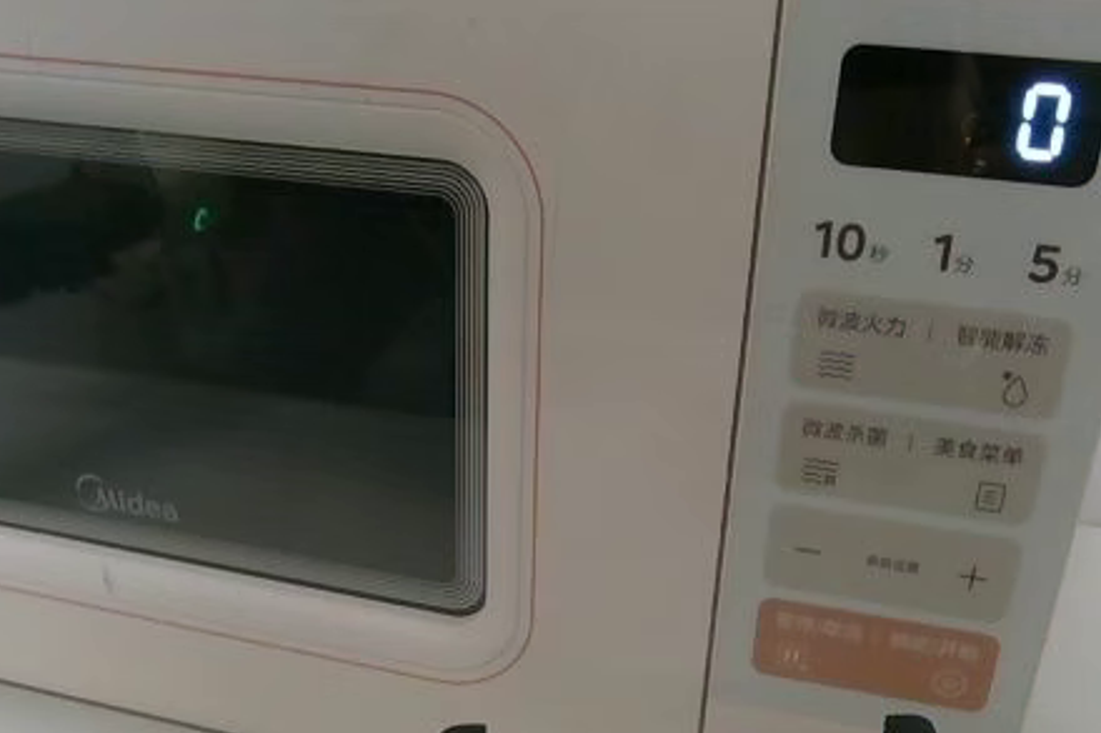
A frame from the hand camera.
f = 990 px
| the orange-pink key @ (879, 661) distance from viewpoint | 24.6 cm |
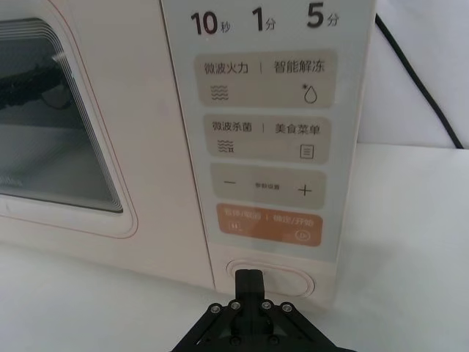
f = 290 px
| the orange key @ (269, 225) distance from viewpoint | 16.1 cm |
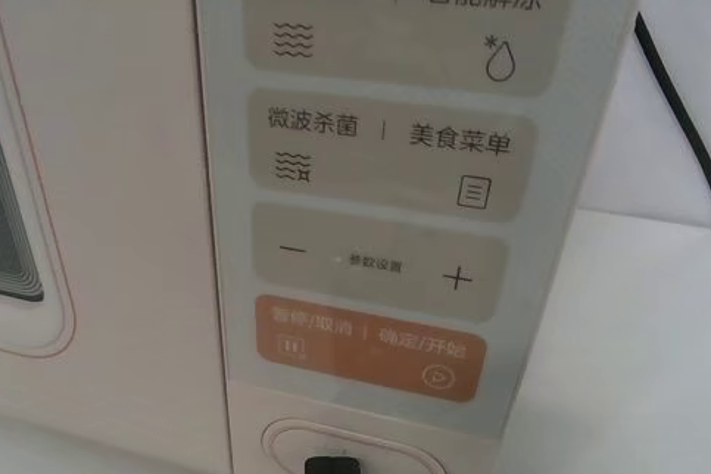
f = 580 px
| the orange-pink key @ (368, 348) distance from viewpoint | 14.8 cm |
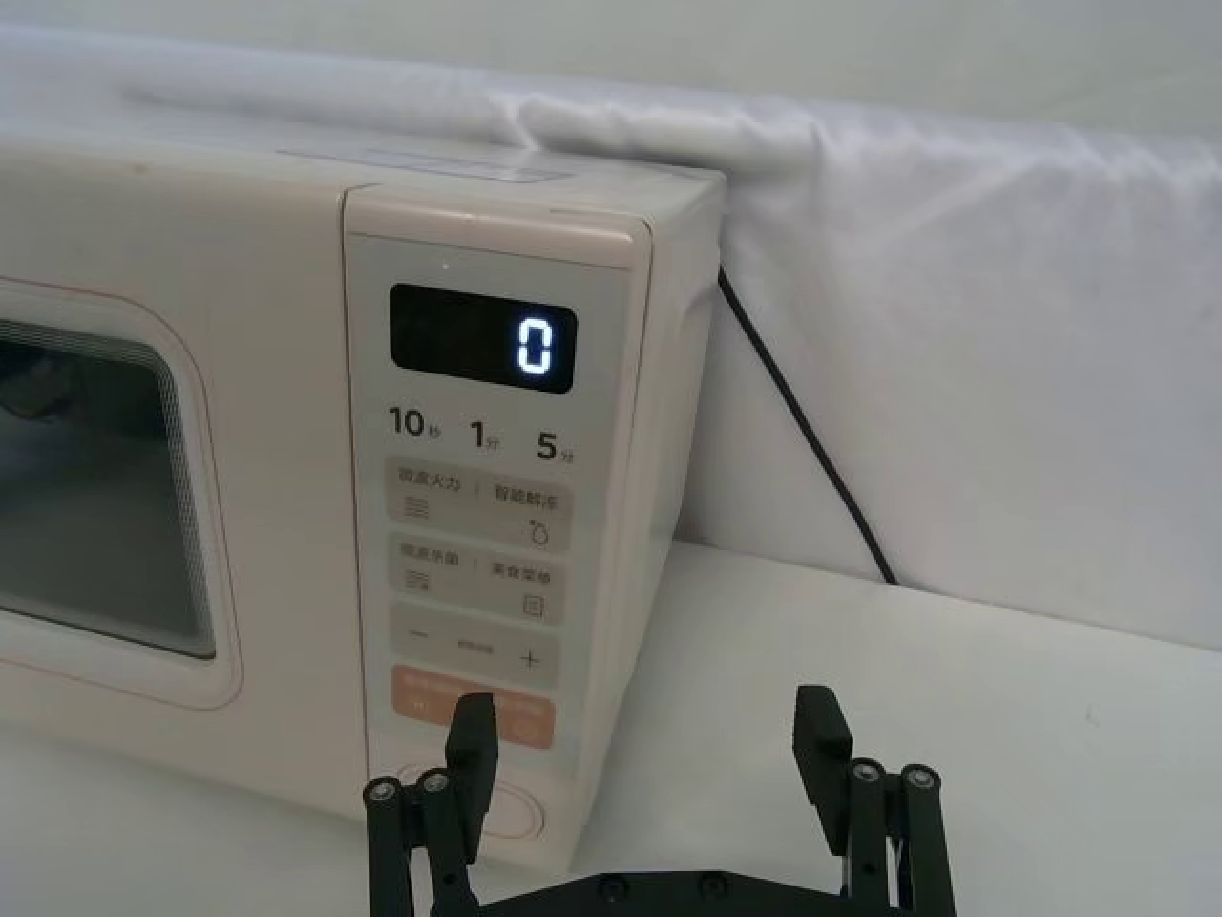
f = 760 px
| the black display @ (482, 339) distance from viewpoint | 20.3 cm |
